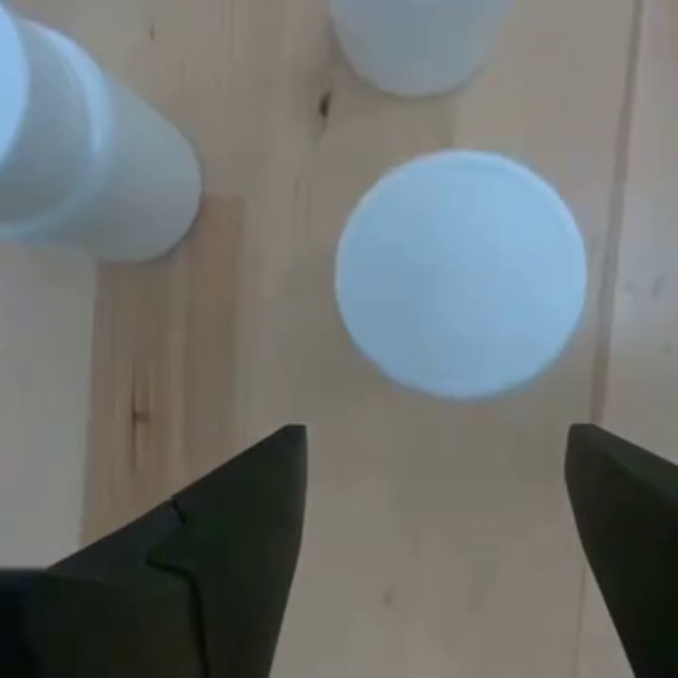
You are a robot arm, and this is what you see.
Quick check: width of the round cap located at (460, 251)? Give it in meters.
About 0.035 m.

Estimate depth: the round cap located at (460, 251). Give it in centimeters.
About 8.5 cm.

